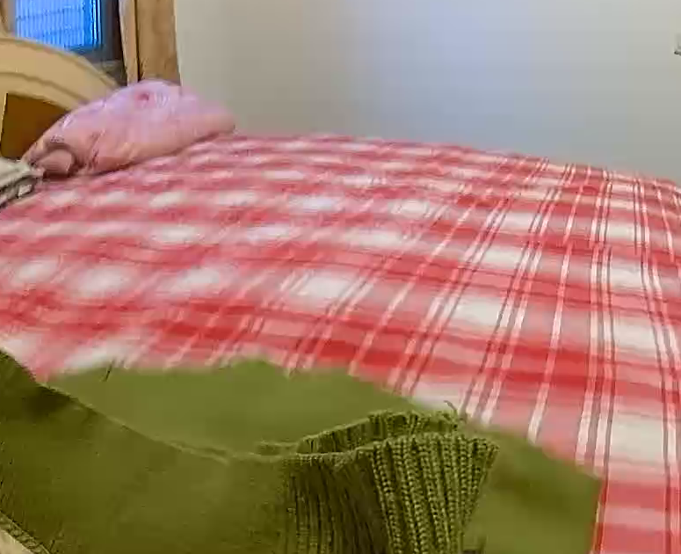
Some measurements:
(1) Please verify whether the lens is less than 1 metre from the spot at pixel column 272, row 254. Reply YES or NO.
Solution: YES
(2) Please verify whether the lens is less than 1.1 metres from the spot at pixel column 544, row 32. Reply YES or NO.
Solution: NO
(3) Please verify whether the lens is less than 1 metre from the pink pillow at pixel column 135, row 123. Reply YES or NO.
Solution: NO
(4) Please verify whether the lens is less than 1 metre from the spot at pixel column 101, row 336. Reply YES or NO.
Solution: YES
